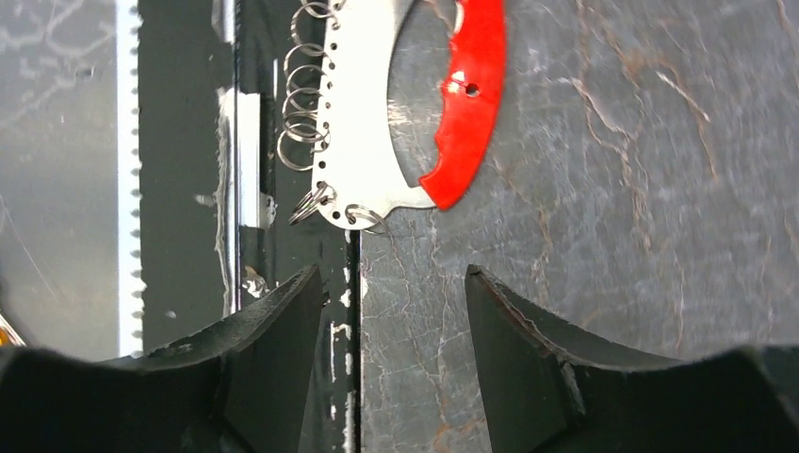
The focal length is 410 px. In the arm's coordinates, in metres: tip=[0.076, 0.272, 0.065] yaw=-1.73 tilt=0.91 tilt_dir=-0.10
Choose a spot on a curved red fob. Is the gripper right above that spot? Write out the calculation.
Curved red fob: pixel (473, 82)
Spot straight below the gripper: (403, 262)
Gap right in the image ≈ 0.035 m
Gap up in the image ≈ 0.088 m
Image right, in the arm's axes = (cos(yaw), sin(yaw)) = (cos(-1.73), sin(-1.73)) = (-0.159, -0.987)
Image up, in the arm's axes = (-sin(yaw), cos(yaw)) = (0.987, -0.159)
Move = gap right × image right + gap up × image up = 0.035 × (-0.159, -0.987) + 0.088 × (0.987, -0.159) = (0.081, -0.049) m
Goal = tip + move = (0.076, 0.272) + (0.081, -0.049) = (0.157, 0.223) m
Distance to move = √(0.081² + (-0.049)²) = 0.095 m
Lined up (within 0.02 m)? 0.095 ≥ 0.02, so no
